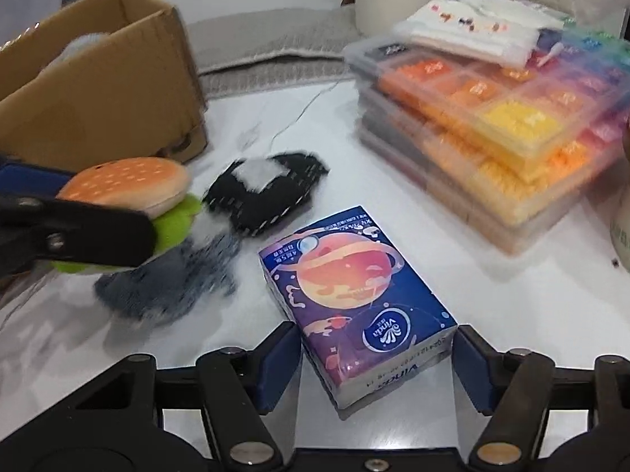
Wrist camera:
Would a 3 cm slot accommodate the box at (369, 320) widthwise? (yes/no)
no

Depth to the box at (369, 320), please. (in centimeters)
13.4 cm

